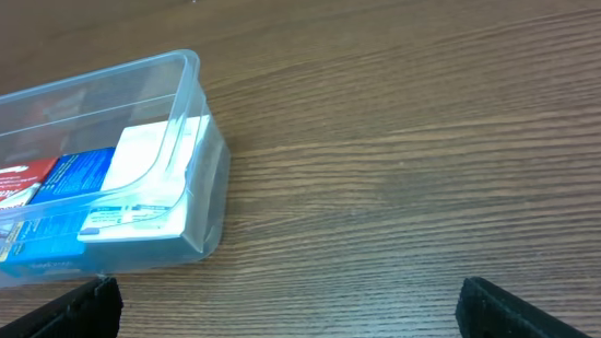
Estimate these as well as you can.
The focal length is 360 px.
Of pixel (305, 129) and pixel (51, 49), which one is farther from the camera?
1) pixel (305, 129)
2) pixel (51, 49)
2)

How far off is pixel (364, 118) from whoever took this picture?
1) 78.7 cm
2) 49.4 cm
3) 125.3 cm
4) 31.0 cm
4)

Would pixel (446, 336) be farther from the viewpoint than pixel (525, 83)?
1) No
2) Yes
1)

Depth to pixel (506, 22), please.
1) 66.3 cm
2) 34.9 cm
2)

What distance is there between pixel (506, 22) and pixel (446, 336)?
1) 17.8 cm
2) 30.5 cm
2)

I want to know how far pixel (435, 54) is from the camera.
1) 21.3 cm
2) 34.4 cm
2)

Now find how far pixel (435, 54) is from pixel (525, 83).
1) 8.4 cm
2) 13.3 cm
1)

